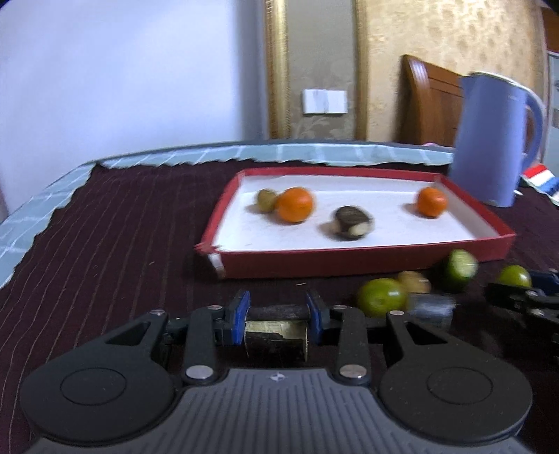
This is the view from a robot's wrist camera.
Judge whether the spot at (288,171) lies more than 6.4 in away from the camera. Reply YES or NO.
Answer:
YES.
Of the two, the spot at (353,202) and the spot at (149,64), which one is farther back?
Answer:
The spot at (149,64).
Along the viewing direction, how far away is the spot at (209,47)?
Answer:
29.2 in.
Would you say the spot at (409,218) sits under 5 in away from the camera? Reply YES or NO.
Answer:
NO.
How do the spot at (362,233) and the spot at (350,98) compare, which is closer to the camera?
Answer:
The spot at (362,233).
